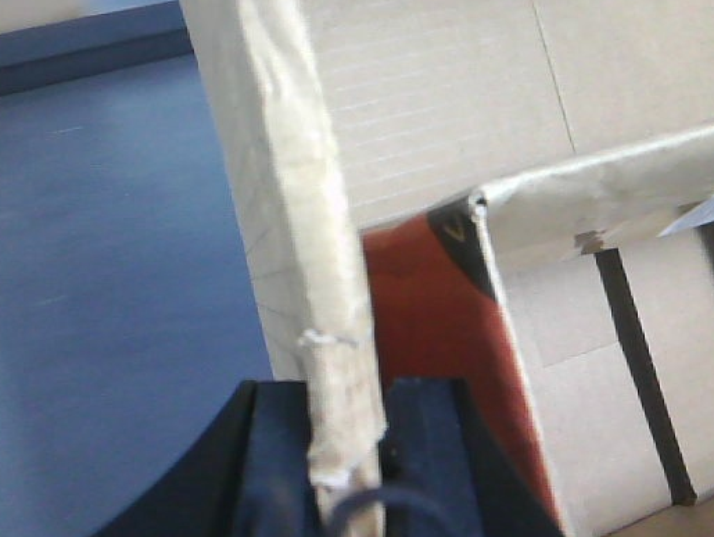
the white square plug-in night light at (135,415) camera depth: Not visible.
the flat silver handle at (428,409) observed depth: No flat silver handle visible.
